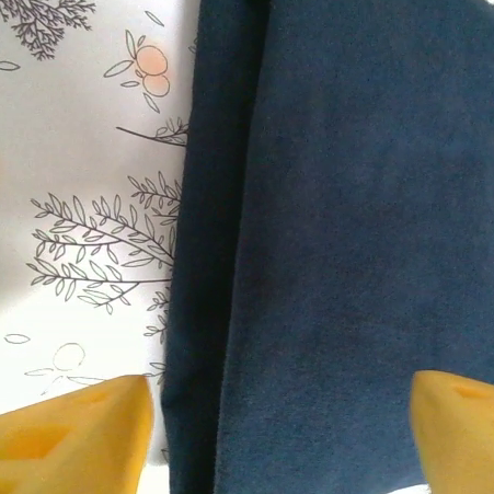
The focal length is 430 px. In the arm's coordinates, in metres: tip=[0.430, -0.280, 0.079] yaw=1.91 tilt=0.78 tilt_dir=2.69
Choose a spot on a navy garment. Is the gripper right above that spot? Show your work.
Navy garment: at (390, 215)
Where the gripper would land: (183, 351)
Offset right in the image ≈ 0.096 m
Offset up in the image ≈ 0.050 m
Image right, in the arm's axes = (cos(yaw), sin(yaw)) = (cos(1.91), sin(1.91)) = (-0.333, 0.943)
Image up, in the arm's axes = (-sin(yaw), cos(yaw)) = (-0.943, -0.333)
Move = offset right · image right + offset up · image up = 0.096 · (-0.333, 0.943) + 0.050 · (-0.943, -0.333) = (-0.079, 0.074) m
New position = tip + move = (0.430, -0.280) + (-0.079, 0.074) = (0.351, -0.206) m
Length of the move = √((-0.079)² + 0.074²) = 0.108 m
Lined up (within 0.02 m)? 0.108 ≥ 0.02, so no
